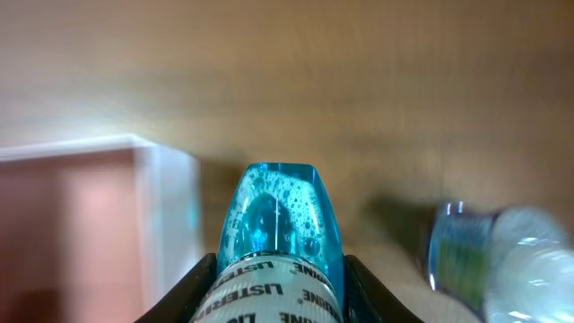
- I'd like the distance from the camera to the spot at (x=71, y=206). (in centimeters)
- It's about 30.2 cm away.
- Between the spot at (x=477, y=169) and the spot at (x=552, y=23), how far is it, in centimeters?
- Best guess: 17.1 cm.
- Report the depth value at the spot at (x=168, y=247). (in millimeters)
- It's roughly 226 mm from the lens.
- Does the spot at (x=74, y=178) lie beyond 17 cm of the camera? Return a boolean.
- true
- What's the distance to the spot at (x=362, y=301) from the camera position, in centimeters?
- Looks like 7.0 cm.
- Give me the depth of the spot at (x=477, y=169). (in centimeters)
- Its depth is about 28.1 cm.
